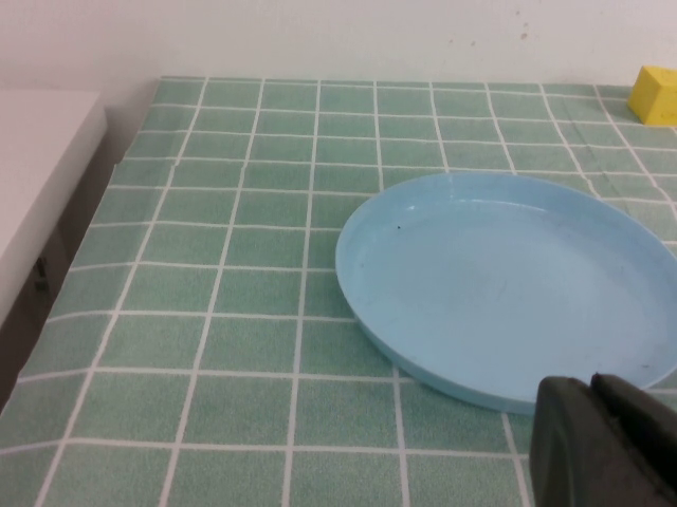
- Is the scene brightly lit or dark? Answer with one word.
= Bright
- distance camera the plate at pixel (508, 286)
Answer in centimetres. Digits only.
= 40.8
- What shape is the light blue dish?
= It is a shallow, rounded shape that looks oval from this angle.
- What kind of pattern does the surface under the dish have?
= It is a green surface with a grid of pale lines.
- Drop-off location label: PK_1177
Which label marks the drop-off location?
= It is PK_1177.
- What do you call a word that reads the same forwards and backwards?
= It is called a palindrome.
